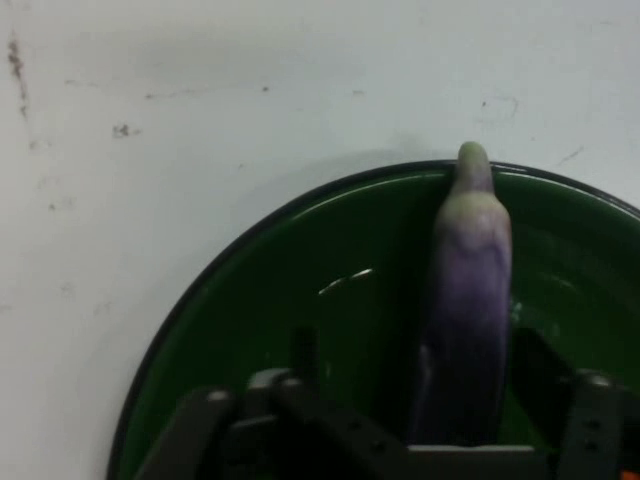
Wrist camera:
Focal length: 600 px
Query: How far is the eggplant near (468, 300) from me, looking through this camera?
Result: 18.2 centimetres.
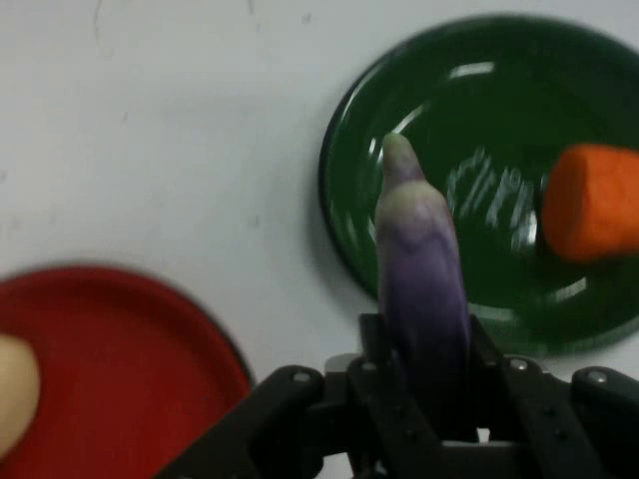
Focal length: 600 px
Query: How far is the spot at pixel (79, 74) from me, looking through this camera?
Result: 43.5 centimetres.
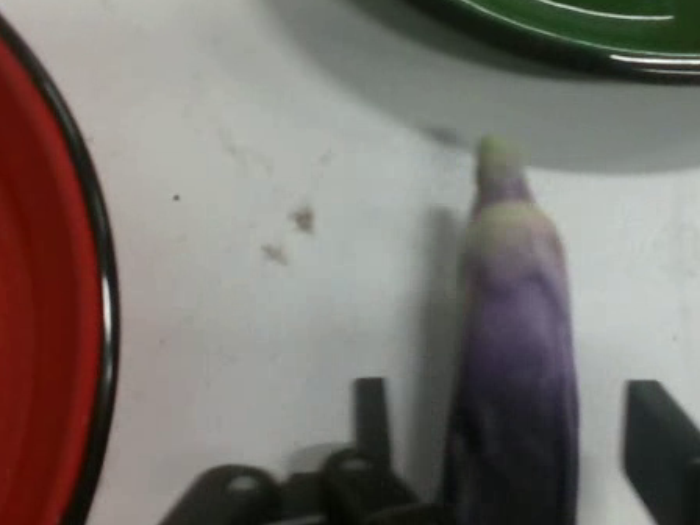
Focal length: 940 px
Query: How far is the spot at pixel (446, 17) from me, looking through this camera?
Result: 23.1 centimetres.
